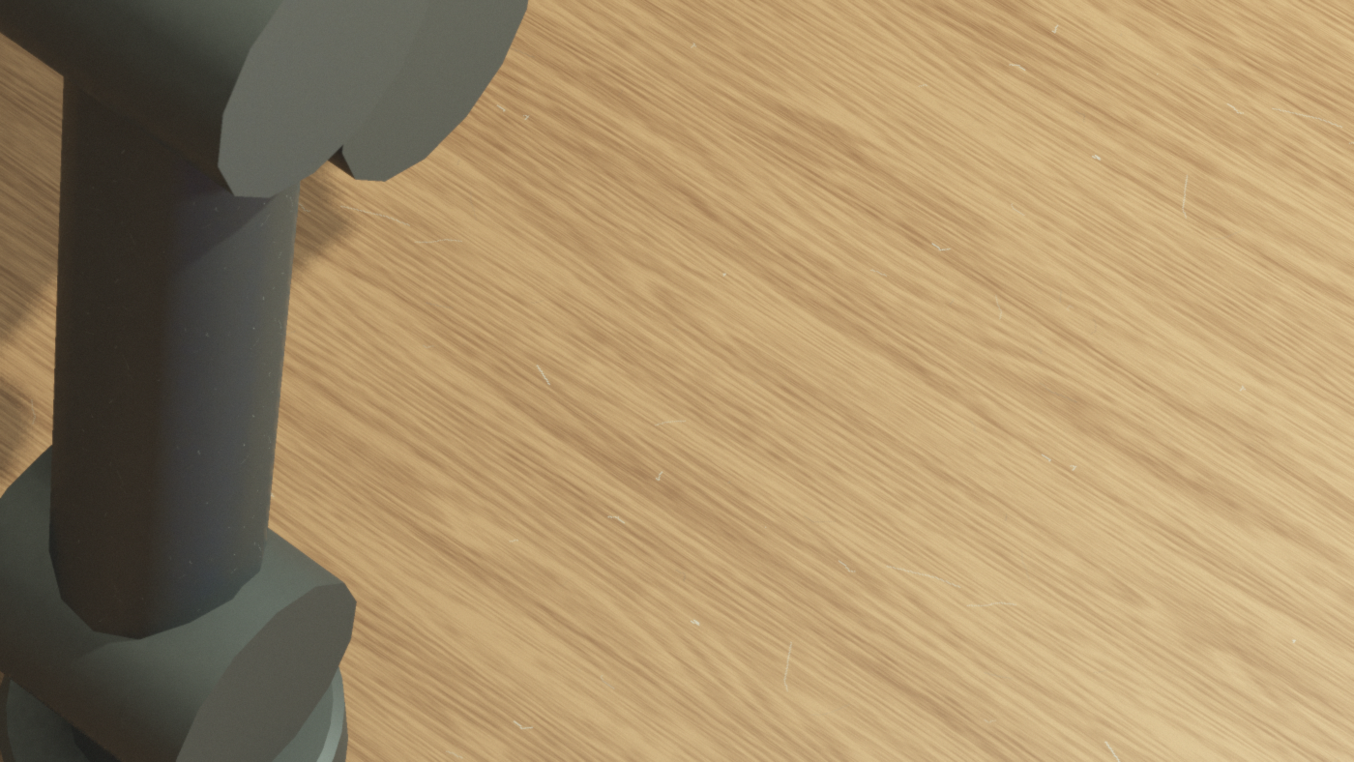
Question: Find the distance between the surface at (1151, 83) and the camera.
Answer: 5.9 ft

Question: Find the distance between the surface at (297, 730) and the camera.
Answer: 5.1 ft

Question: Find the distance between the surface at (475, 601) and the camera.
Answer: 5.5 ft

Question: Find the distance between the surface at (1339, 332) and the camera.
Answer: 5.7 ft

